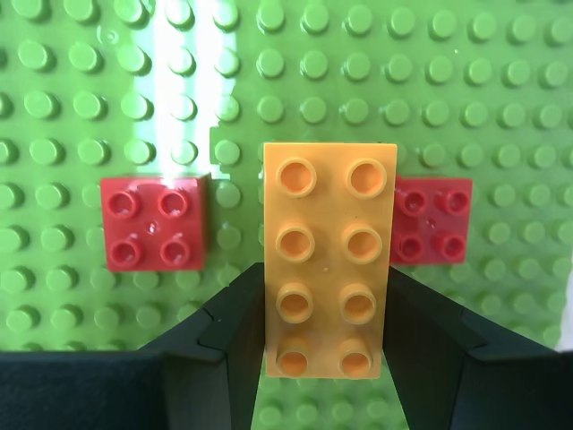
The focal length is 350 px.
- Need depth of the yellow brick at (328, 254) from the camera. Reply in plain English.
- That's 8.9 centimetres.
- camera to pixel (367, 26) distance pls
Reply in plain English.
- Somewhere near 12.9 centimetres.
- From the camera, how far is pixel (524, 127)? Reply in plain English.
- Somewhere near 14.3 centimetres.
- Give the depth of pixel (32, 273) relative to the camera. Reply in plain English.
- Somewhere near 13.8 centimetres.
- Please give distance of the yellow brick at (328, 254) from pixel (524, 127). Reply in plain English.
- Straight line: 11.1 centimetres.
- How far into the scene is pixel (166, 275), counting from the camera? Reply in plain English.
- It's about 14.2 centimetres away.
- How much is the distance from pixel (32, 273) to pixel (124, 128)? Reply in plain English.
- Around 6.9 centimetres.
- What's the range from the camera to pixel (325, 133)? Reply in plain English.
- The camera is 13.7 centimetres from pixel (325, 133).
